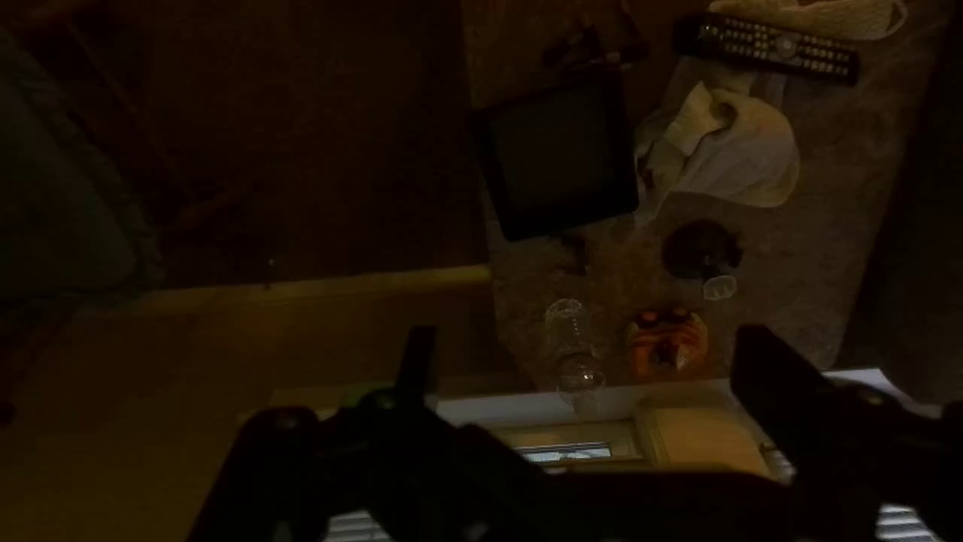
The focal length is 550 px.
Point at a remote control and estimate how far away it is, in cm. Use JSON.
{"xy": [724, 38], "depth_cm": 57.6}
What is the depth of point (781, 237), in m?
0.750
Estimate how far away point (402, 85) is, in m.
1.162
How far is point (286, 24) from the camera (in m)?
1.096
